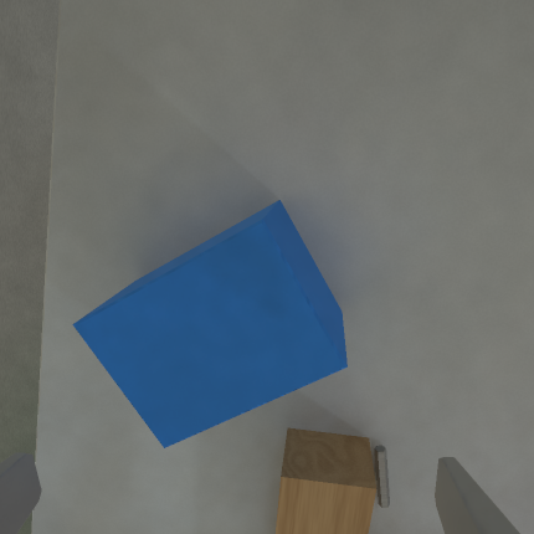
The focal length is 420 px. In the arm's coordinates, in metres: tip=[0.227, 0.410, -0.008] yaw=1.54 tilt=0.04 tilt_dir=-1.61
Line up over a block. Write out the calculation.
Block: at (323, 507)
Where the gripper would land: (254, 401)
Error right in the image ≈ 0.024 m
Error up in the image ≈ -0.060 m
Image right, in the arm's axes = (cos(yaw), sin(yaw)) = (cos(1.54), sin(1.54)) = (0.031, 1.000)
Image up, in the arm's axes = (-sin(yaw), cos(yaw)) = (-1.000, 0.031)
Move = error right × image right + error up × image up = 0.024 × (0.031, 1.000) + (-0.060) × (-1.000, 0.031) = (0.061, 0.022) m
Target = tip + move = (0.227, 0.410) + (0.061, 0.022) = (0.288, 0.432) m
Length of the move = √(0.061² + 0.022²) = 0.065 m
Lined up before moving (within 0.02 m)? 0.065 ≥ 0.02, so no
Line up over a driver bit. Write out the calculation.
Driver bit: at (381, 476)
Where the gripper would land: (254, 401)
Error right in the image ≈ 0.050 m
Error up in the image ≈ -0.066 m
Image right, in the arm's axes = (cos(yaw), sin(yaw)) = (cos(1.54), sin(1.54)) = (0.031, 1.000)
Image up, in the arm's axes = (-sin(yaw), cos(yaw)) = (-1.000, 0.031)
Move = error right × image right + error up × image up = 0.050 × (0.031, 1.000) + (-0.066) × (-1.000, 0.031) = (0.068, 0.048) m
Target = tip + move = (0.227, 0.410) + (0.068, 0.048) = (0.295, 0.458) m
Length of the move = √(0.068² + 0.048²) = 0.083 m
Lined up before moving (within 0.02 m)? 0.083 ≥ 0.02, so no
